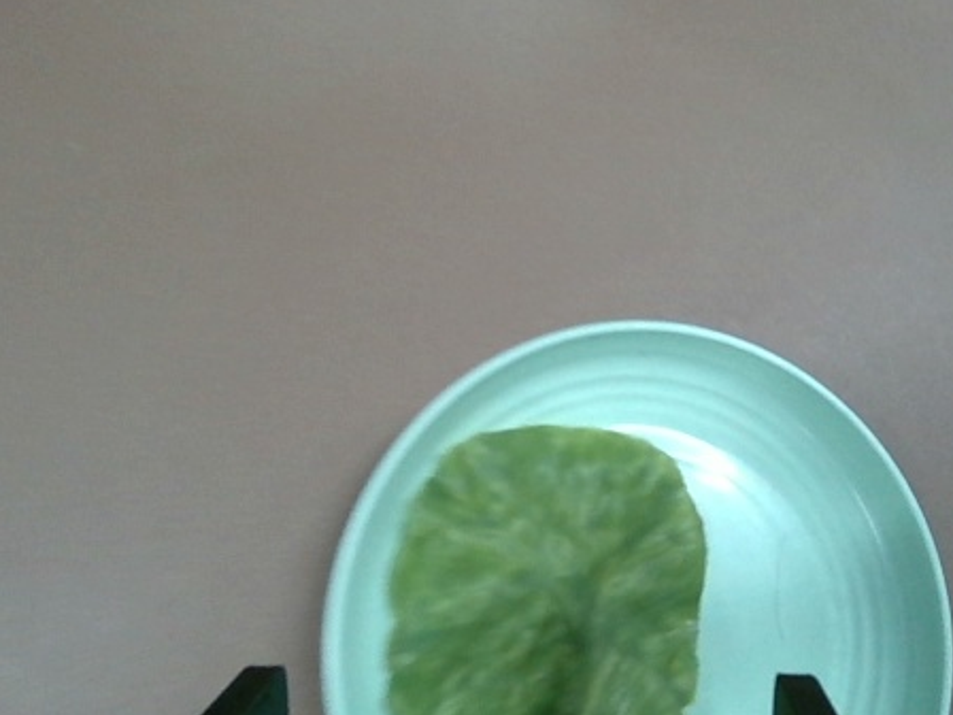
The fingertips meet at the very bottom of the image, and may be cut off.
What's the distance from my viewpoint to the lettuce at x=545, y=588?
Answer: about 25.7 centimeters
